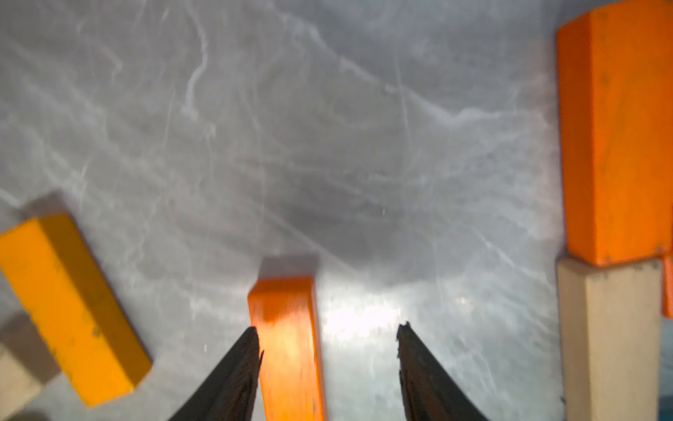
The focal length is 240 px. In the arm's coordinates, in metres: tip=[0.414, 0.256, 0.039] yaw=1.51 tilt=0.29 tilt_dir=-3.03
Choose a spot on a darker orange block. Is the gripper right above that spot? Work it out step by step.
Darker orange block: at (283, 309)
Where the gripper would land: (333, 302)
Error right in the picture ≈ -0.022 m
Error up in the picture ≈ 0.005 m (measured in the arm's xy plane; from this camera angle, the point appears below the landing spot)
Picture right, in the arm's axes = (cos(yaw), sin(yaw)) = (cos(1.51), sin(1.51)) = (0.061, 0.998)
Picture up, in the arm's axes = (-sin(yaw), cos(yaw)) = (-0.998, 0.061)
Move = error right × picture right + error up × picture up = -0.022 × (0.061, 0.998) + 0.005 × (-0.998, 0.061) = (-0.006, -0.022) m
Goal = tip + move = (0.414, 0.256) + (-0.006, -0.022) = (0.408, 0.234) m
Length of the move = √((-0.006)² + (-0.022)²) = 0.023 m
Lined up (within 0.02 m)? 0.023 ≥ 0.02, so no
